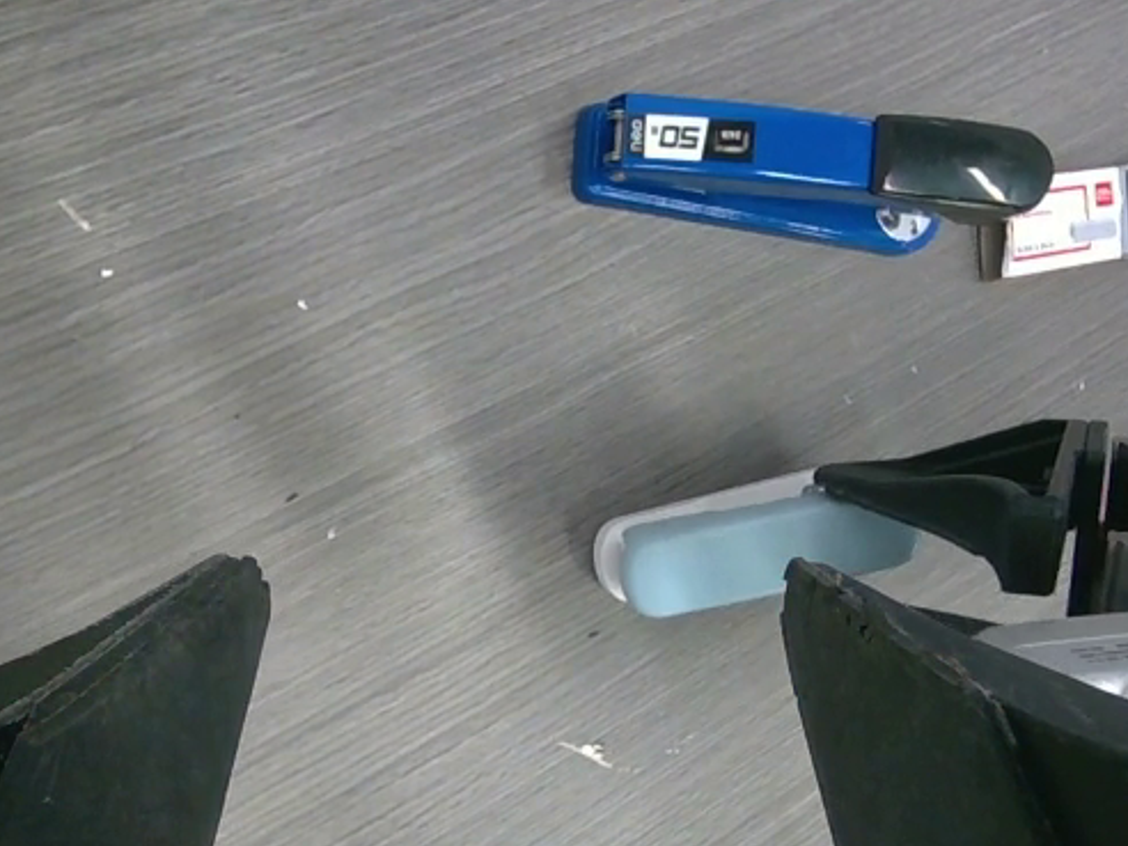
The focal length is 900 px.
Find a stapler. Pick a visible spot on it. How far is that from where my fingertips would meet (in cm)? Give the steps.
Where the fingertips would meet: at (518, 576), depth: about 14.9 cm
Stapler: at (835, 179), depth: about 28.1 cm
Ahead = object depth - fingertip depth = 28.1 - 14.9 = 13.2 cm
Right of the fingertips: about 9.7 cm
Down from the fingertips: about -10.8 cm
Total distance = sqrt(ahead^2 + right^2 + down^2) = sqrt(13.2^2 + 9.7^2 + (-10.8)^2) = 19.6 cm
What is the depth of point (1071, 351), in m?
0.392
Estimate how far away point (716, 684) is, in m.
0.345
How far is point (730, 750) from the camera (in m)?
0.351
